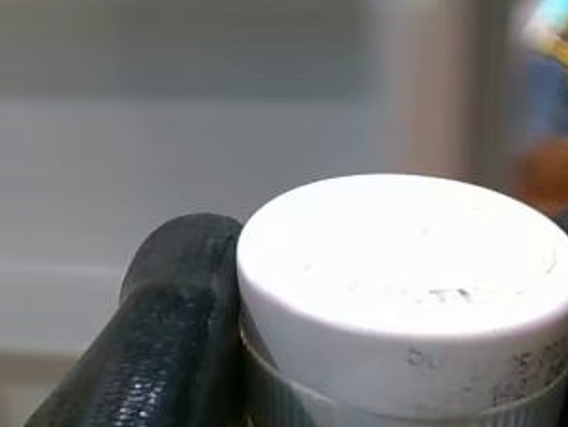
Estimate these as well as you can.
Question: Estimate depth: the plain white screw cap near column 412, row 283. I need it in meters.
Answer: 0.073 meters.

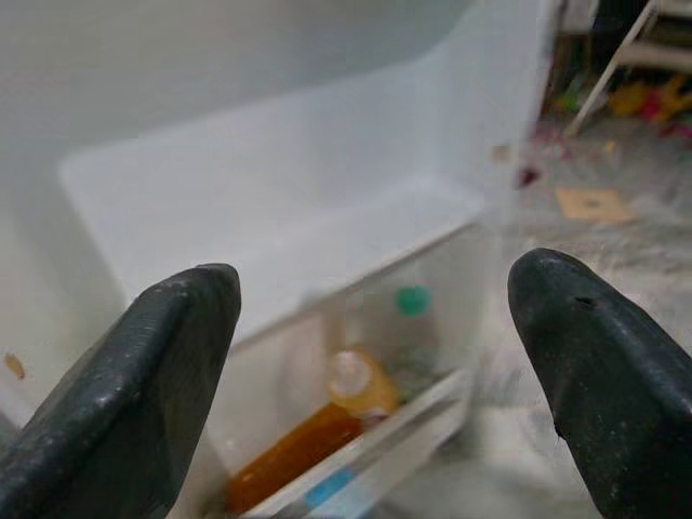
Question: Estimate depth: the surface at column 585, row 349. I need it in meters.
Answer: 0.074 meters.

